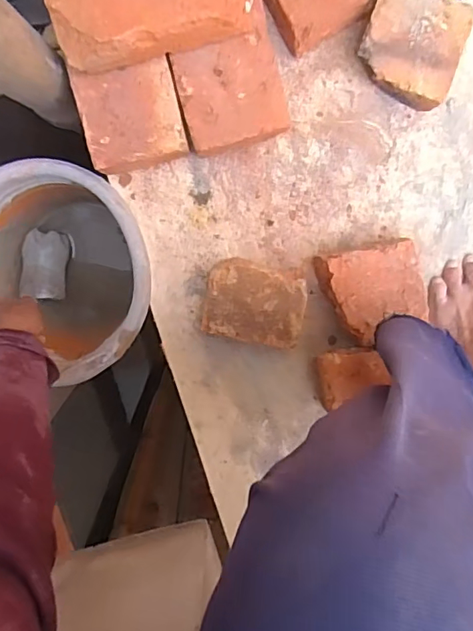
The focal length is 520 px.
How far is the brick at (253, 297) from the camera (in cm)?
54.7
